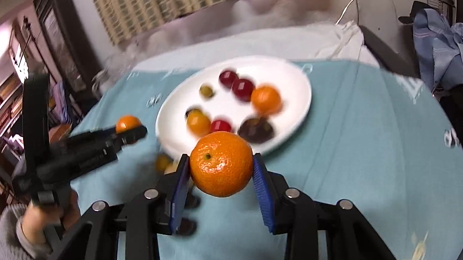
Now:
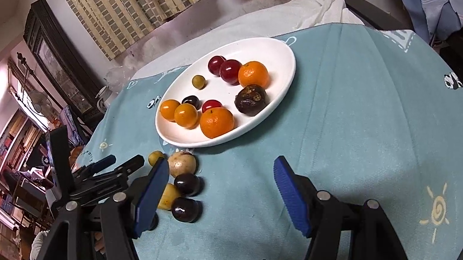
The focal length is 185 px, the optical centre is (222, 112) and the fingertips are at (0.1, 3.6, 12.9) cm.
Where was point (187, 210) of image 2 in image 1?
[183, 225]
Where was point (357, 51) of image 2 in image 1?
[371, 94]
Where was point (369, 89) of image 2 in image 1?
[376, 136]
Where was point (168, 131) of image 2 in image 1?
[168, 136]
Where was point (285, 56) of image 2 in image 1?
[301, 85]
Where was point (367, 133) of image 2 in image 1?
[370, 178]
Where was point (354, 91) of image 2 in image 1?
[363, 134]
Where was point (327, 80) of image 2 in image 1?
[340, 119]
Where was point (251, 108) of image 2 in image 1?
[259, 135]
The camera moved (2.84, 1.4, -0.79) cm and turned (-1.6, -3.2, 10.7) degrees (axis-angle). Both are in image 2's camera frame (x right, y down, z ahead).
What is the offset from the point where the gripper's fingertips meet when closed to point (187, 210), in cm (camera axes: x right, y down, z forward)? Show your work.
Match in image 1: (183, 225)
Lens distortion: noticeable, but triangulation still works here
With the camera's turn undone = (183, 225) rotated by (1.6, 3.2, -10.7) degrees = (215, 221)
Disparity in x = 215 - 187 = 28 px
Pixels from centre = 215 - 222 = -7 px
Depth = (focal length · move right - pixels from centre · move ahead) / disparity = (185 · 2.84 - (-7) · (-0.79)) / 28 = (525.4 - 5.53) / 28 = 519.87 / 28 = 18.6 cm
Right of the camera ≈ -3.9 cm
Down from the camera ≈ 11.1 cm
From the fingertips = (right, down, depth) - fingertips = (-3.9, 11.1, 18.6) - (0.1, 3.6, 12.9) = (-4.0, 7.5, 5.7) cm
If I closed now, would that point be between the fingertips? no
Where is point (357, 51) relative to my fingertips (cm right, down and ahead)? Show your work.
Match in image 1: (371, 94)
Lens distortion: too large to triangulate
Depth by eye ≈ 19.4 cm
Right of the camera ≈ 18.7 cm
Down from the camera ≈ -8.5 cm
From the fingertips = (right, down, depth) - fingertips = (18.7, -8.5, 19.4) - (0.1, 3.6, 12.9) = (18.6, -12.1, 6.5) cm
If I closed now, would that point be between the fingertips? no
